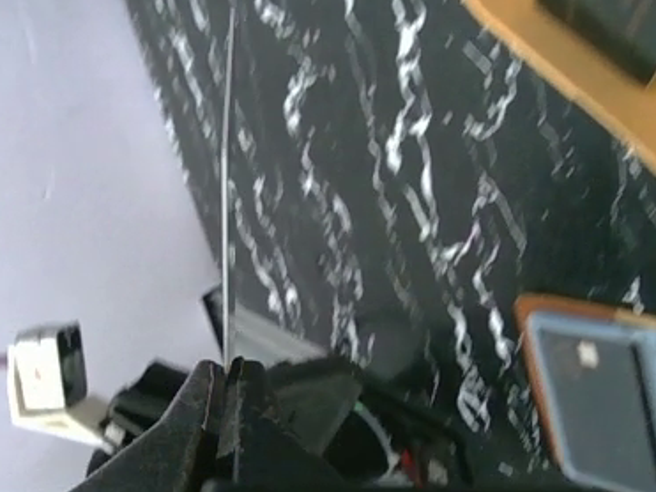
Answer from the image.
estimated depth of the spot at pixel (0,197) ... 27.9 inches
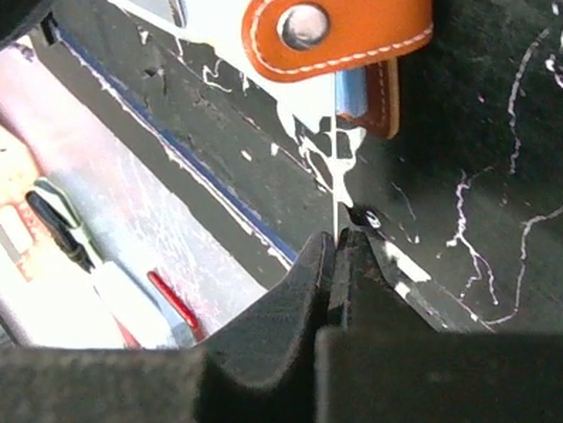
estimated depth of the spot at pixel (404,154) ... 6.7 inches
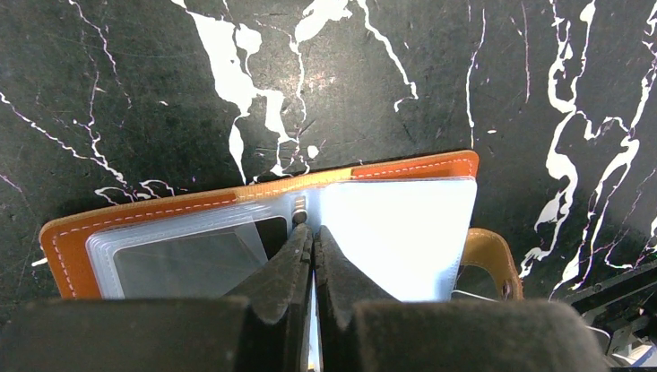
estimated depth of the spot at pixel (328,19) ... 4.7 inches
